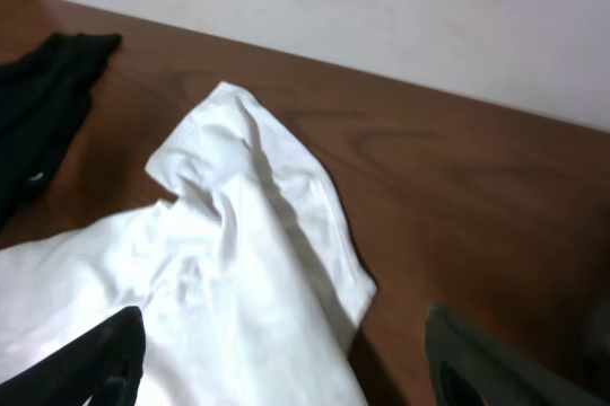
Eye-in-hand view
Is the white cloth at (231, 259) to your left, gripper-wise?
Yes
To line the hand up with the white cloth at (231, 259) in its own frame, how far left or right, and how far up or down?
Left by 51 millimeters, down by 132 millimeters
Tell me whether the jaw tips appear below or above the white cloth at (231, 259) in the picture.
Below
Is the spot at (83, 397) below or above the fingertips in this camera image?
Below
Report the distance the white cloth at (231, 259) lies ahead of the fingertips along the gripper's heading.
233 millimeters
